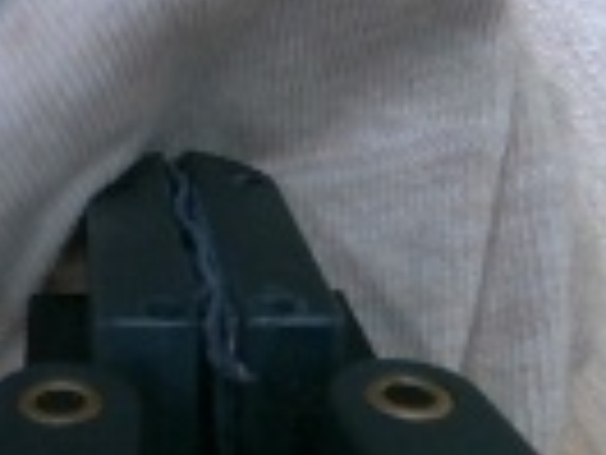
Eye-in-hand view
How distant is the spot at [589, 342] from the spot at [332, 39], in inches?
2.2

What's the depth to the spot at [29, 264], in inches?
3.2

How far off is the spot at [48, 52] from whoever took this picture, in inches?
3.0

